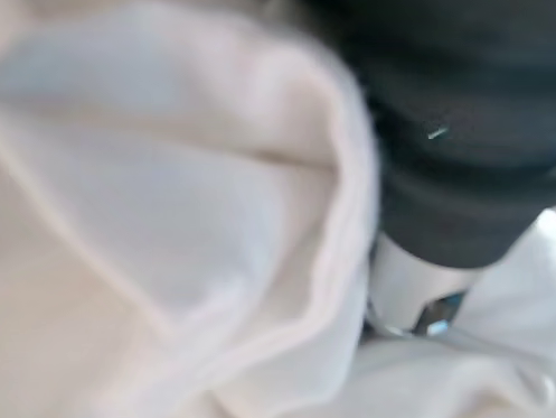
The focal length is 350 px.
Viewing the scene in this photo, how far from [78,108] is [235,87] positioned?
36 mm

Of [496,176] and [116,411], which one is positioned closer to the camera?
[496,176]

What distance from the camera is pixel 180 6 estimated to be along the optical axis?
6.2 centimetres

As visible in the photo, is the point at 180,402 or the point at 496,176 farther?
the point at 180,402

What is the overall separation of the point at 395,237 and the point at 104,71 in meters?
0.072

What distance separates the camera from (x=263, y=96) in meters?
0.067

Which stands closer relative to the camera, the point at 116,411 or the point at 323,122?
the point at 323,122

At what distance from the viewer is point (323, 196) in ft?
0.225

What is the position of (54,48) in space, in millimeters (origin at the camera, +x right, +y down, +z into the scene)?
(-51, -36, 89)

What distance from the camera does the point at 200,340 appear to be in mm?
70

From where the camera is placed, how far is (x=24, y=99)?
0.249 feet

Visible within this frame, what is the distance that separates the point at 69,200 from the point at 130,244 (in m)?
0.016

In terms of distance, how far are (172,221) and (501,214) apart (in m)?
0.064

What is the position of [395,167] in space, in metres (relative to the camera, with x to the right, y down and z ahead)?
(0.023, -0.008, 0.067)

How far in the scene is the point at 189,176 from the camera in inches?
2.94

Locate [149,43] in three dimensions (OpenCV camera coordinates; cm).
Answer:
(-2.3, -3.0, 7.0)

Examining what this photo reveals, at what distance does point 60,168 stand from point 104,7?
0.110ft

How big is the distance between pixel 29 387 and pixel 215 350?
5.7 centimetres

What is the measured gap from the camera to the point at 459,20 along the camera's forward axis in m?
0.048

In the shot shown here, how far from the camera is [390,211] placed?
0.073 m

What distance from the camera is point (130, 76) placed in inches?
3.00
